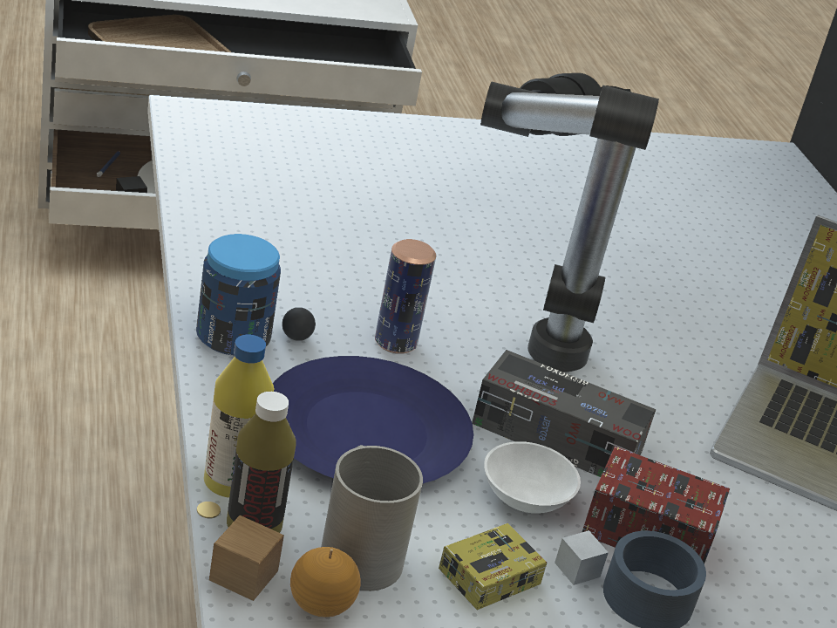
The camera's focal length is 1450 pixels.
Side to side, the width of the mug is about 8 centimeters.
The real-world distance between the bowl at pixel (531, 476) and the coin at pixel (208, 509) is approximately 36 centimeters.
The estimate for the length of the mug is 12 centimeters.
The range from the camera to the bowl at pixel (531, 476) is 158 centimeters.
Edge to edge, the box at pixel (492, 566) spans 9 centimeters.
